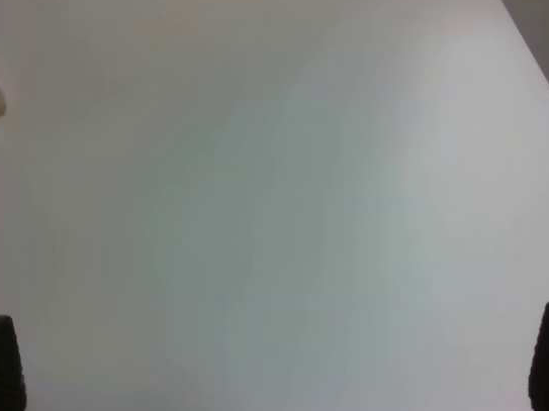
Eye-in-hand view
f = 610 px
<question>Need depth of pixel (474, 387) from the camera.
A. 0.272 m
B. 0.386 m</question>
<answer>B. 0.386 m</answer>
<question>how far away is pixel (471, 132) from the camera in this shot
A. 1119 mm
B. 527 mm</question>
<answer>B. 527 mm</answer>
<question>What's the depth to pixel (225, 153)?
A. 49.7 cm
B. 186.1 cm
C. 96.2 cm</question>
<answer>A. 49.7 cm</answer>
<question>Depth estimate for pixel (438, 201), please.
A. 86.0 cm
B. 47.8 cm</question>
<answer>B. 47.8 cm</answer>
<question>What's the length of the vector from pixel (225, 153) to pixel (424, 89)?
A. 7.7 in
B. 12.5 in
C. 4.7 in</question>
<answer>A. 7.7 in</answer>
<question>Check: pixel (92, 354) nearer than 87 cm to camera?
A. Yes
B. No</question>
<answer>A. Yes</answer>
